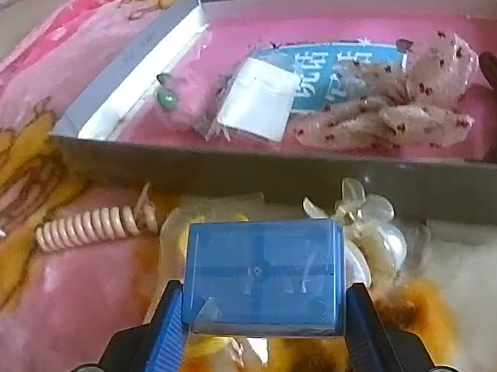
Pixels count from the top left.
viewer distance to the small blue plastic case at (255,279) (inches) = 4
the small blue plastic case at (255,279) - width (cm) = 4
